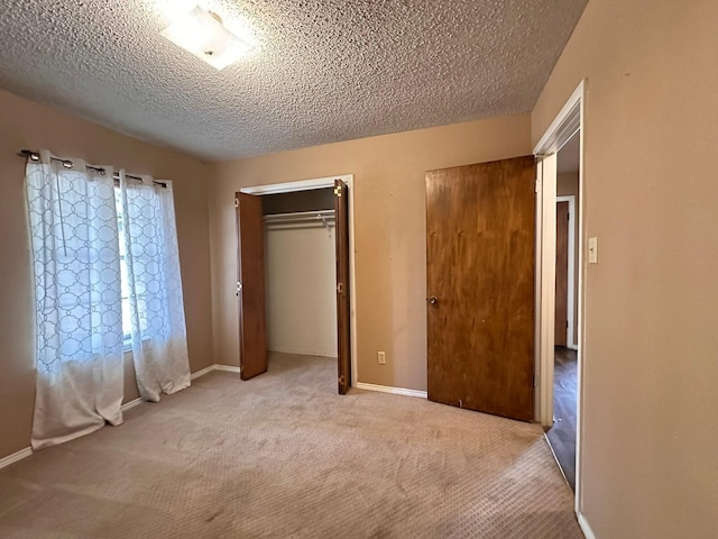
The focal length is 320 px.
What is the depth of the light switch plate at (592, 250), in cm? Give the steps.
Opposite edges: (592, 237), (592, 263)
Physical span ≈ 11.7 cm
Span in the image = 263 − 237 = 26 px
Distance from the camera = focal length × physical span / span in the image = 320 × 11.7 / 26 = 144.0 cm
